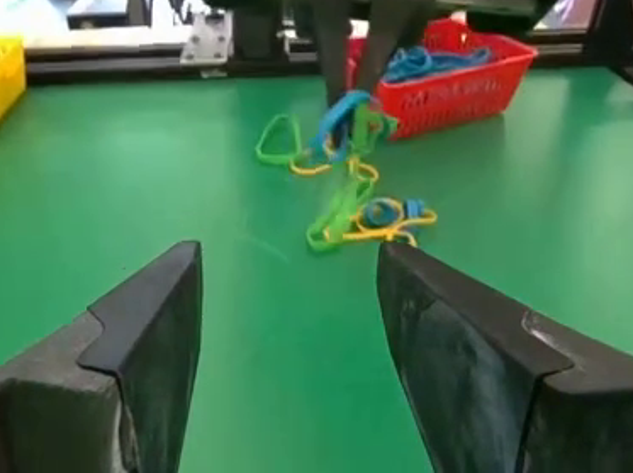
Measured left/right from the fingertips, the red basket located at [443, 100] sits 156 millimetres to the right.
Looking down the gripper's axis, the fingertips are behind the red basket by 347 millimetres.
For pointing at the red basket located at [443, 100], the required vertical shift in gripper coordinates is down.
